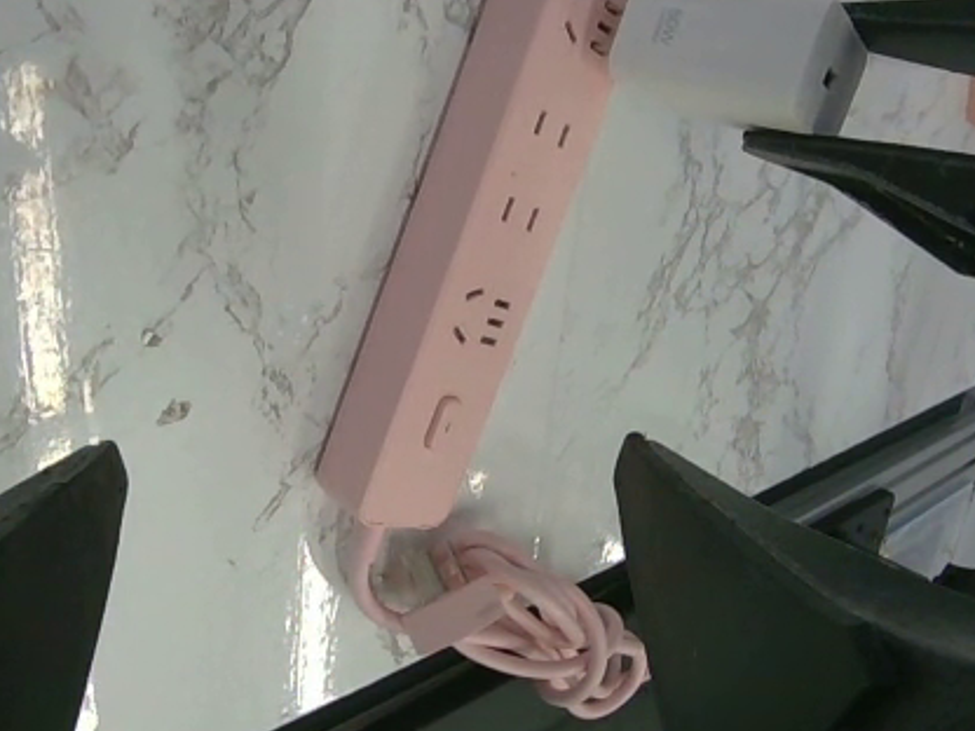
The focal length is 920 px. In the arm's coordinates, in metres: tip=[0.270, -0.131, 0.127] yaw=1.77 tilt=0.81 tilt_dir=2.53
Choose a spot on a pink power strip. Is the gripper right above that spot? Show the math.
Pink power strip: pixel (528, 104)
Spot straight below the gripper: (94, 288)
Gap right in the image: about 0.128 m
Gap up in the image: about 0.041 m
Image right, in the arm's axes = (cos(yaw), sin(yaw)) = (cos(1.77), sin(1.77)) = (-0.198, 0.980)
Image up, in the arm's axes = (-sin(yaw), cos(yaw)) = (-0.980, -0.198)
Move = gap right * image right + gap up * image up = 0.128 * (-0.198, 0.980) + 0.041 * (-0.980, -0.198) = (-0.066, 0.117) m
New position = tip + move = (0.270, -0.131) + (-0.066, 0.117) = (0.204, -0.014) m
Distance to move = sqrt((-0.066)^2 + 0.117^2) = 0.134 m
Lined up (within 0.02 m)? 0.134 >= 0.02, so no
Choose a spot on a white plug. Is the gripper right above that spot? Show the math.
White plug: pixel (734, 57)
Spot straight below the gripper: (94, 288)
Gap right in the image: about 0.154 m
Gap up in the image: about 0.056 m
Image right, in the arm's axes = (cos(yaw), sin(yaw)) = (cos(1.77), sin(1.77)) = (-0.198, 0.980)
Image up, in the arm's axes = (-sin(yaw), cos(yaw)) = (-0.980, -0.198)
Move = gap right * image right + gap up * image up = 0.154 * (-0.198, 0.980) + 0.056 * (-0.980, -0.198) = (-0.085, 0.140) m
New position = tip + move = (0.270, -0.131) + (-0.085, 0.140) = (0.185, 0.009) m
Distance to move = sqrt((-0.085)^2 + 0.140^2) = 0.164 m
Lined up (within 0.02 m)? 0.164 >= 0.02, so no
